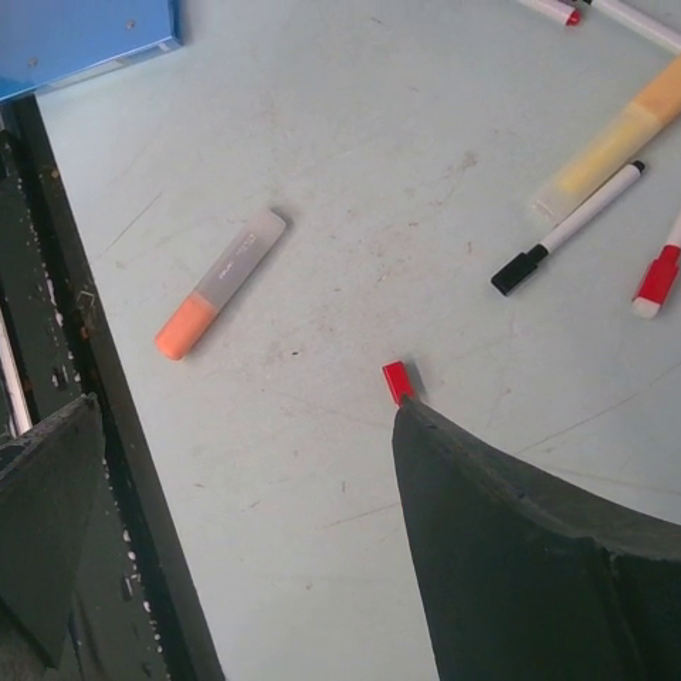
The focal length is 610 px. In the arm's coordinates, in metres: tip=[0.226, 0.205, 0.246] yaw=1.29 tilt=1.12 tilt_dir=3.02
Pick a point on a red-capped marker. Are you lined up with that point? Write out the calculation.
Red-capped marker: at (663, 268)
Spot straight below the gripper: (369, 443)
Gap right in the picture ≈ 0.162 m
Gap up in the picture ≈ 0.091 m
Picture right, in the arm's axes = (cos(yaw), sin(yaw)) = (cos(1.29), sin(1.29)) = (0.277, 0.961)
Picture up, in the arm's axes = (-sin(yaw), cos(yaw)) = (-0.961, 0.277)
Move = gap right × picture right + gap up × picture up = 0.162 × (0.277, 0.961) + 0.091 × (-0.961, 0.277) = (-0.043, 0.181) m
New position = tip + move = (0.226, 0.205) + (-0.043, 0.181) = (0.183, 0.386) m
Distance to move = √((-0.043)² + 0.181²) = 0.186 m
Lined up (within 0.02 m)? 0.186 ≥ 0.02, so no
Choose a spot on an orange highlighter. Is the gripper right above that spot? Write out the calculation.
Orange highlighter: at (229, 273)
Spot straight below the gripper: (369, 443)
Gap right in the picture ≈ -0.086 m
Gap up in the picture ≈ 0.110 m
Picture right, in the arm's axes = (cos(yaw), sin(yaw)) = (cos(1.29), sin(1.29)) = (0.277, 0.961)
Picture up, in the arm's axes = (-sin(yaw), cos(yaw)) = (-0.961, 0.277)
Move = gap right × picture right + gap up × picture up = -0.086 × (0.277, 0.961) + 0.110 × (-0.961, 0.277) = (-0.130, -0.052) m
New position = tip + move = (0.226, 0.205) + (-0.130, -0.052) = (0.096, 0.153) m
Distance to move = √((-0.130)² + (-0.052)²) = 0.140 m
Lined up (within 0.02 m)? 0.140 ≥ 0.02, so no
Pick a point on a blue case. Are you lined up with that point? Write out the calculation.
Blue case: at (61, 41)
Spot straight below the gripper: (369, 443)
Gap right in the picture ≈ -0.227 m
Gap up in the picture ≈ 0.314 m
Picture right, in the arm's axes = (cos(yaw), sin(yaw)) = (cos(1.29), sin(1.29)) = (0.277, 0.961)
Picture up, in the arm's axes = (-sin(yaw), cos(yaw)) = (-0.961, 0.277)
Move = gap right × picture right + gap up × picture up = -0.227 × (0.277, 0.961) + 0.314 × (-0.961, 0.277) = (-0.365, -0.131) m
New position = tip + move = (0.226, 0.205) + (-0.365, -0.131) = (-0.139, 0.074) m
Distance to move = √((-0.365)² + (-0.131)²) = 0.388 m
Lined up (within 0.02 m)? 0.388 ≥ 0.02, so no
